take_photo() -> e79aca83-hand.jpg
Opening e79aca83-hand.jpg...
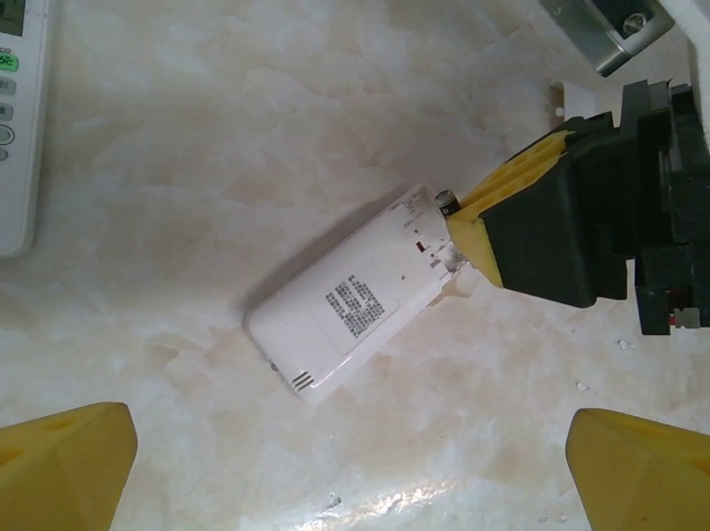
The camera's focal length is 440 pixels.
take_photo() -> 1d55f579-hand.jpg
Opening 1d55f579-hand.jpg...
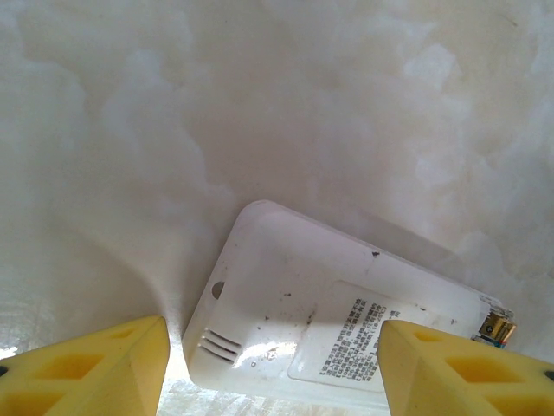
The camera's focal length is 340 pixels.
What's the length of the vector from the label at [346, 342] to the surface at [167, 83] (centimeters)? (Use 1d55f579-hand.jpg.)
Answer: roughly 8.7cm
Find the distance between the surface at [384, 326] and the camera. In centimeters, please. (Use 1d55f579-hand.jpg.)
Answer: roughly 9.1cm
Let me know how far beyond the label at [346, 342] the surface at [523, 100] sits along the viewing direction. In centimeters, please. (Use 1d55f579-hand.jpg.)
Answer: roughly 3.1cm
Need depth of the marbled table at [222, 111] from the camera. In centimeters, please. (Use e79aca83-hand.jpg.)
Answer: roughly 21.7cm
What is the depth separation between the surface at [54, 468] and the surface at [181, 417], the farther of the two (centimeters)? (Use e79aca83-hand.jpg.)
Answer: roughly 12.2cm
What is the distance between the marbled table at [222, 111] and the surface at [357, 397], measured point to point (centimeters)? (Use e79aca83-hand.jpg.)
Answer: roughly 16.0cm
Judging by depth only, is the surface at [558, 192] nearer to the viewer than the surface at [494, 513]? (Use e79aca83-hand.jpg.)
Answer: yes
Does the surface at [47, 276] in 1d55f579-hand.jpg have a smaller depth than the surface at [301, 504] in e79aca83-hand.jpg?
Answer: yes
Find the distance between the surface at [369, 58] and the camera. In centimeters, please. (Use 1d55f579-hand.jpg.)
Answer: roughly 10.4cm
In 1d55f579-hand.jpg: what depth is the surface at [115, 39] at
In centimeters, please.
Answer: roughly 7.9cm
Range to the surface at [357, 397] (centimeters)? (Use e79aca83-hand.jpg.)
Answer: roughly 22.4cm
